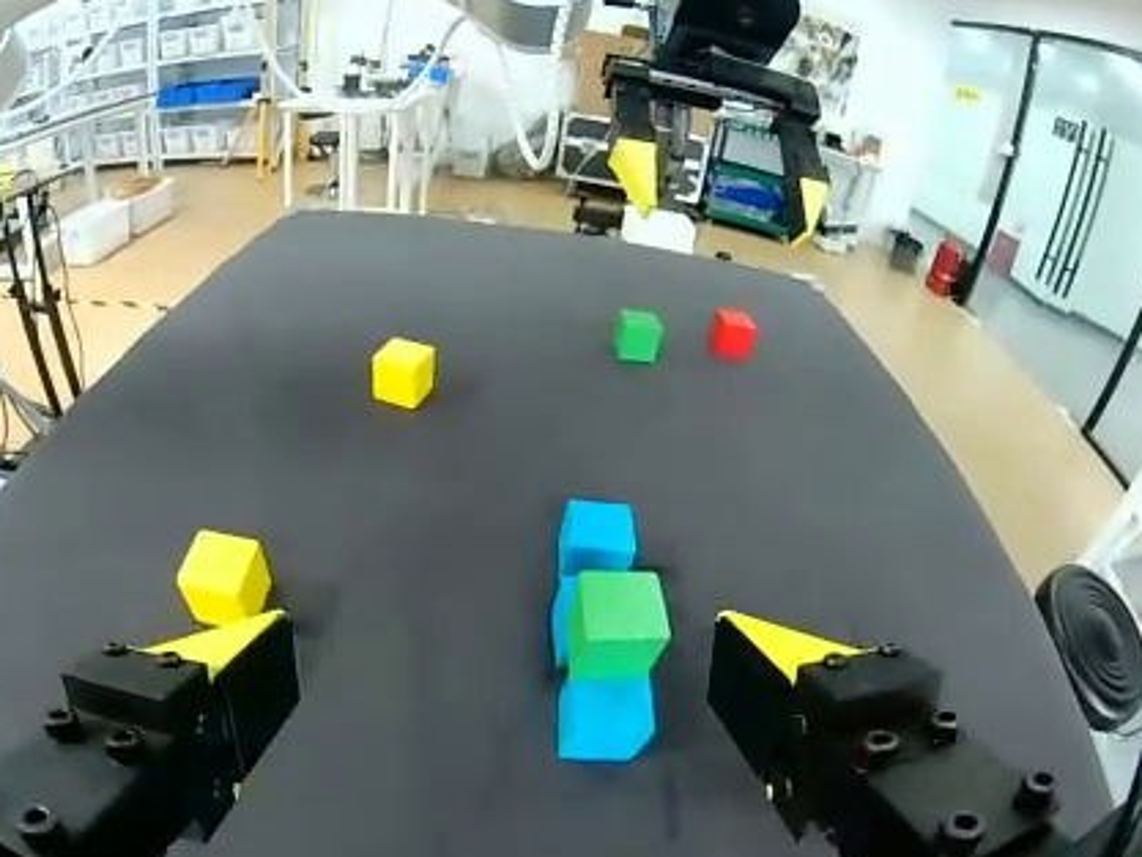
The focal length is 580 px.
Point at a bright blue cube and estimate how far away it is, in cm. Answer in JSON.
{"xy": [595, 540], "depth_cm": 25.3}
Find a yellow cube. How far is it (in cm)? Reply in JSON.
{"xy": [223, 576], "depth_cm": 20.6}
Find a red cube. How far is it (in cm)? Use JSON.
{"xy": [735, 329], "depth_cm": 46.5}
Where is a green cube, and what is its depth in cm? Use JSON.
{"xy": [620, 628], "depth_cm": 18.1}
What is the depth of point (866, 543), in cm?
30.8
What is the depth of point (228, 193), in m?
3.140
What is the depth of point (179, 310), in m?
0.433
